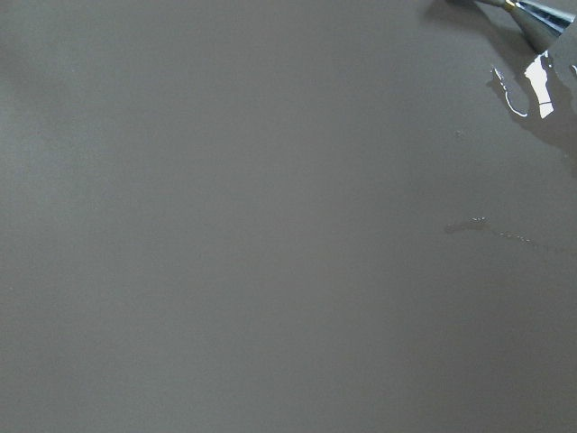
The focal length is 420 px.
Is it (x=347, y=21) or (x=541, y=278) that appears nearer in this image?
(x=541, y=278)

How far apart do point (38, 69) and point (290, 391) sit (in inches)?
15.48

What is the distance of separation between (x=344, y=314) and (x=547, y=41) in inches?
12.29

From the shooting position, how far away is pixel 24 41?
42.4cm

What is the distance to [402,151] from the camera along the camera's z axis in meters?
0.392

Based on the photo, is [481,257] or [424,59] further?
[424,59]

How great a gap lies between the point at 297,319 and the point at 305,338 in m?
0.017

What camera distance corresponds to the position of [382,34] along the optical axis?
413 mm

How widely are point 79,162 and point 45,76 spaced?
0.100m

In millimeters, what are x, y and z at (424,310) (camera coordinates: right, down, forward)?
(118, 80, 366)

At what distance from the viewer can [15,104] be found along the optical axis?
41.2 cm

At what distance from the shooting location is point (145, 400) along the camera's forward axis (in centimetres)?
36.0

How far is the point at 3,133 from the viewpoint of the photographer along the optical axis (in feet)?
1.335

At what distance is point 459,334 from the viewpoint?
36.2 centimetres

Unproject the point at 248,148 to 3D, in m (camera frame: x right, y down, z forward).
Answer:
(-0.038, -0.067, 0.397)

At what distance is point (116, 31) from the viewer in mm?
422

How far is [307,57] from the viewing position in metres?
0.411

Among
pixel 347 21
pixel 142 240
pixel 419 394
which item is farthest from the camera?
pixel 347 21

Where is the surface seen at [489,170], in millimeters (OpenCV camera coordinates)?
(184, -44, 386)

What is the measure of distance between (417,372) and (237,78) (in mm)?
317

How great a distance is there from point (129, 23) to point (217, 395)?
0.368m

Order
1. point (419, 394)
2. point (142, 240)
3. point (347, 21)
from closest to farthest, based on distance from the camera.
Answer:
point (419, 394), point (142, 240), point (347, 21)

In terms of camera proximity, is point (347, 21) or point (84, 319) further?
point (347, 21)
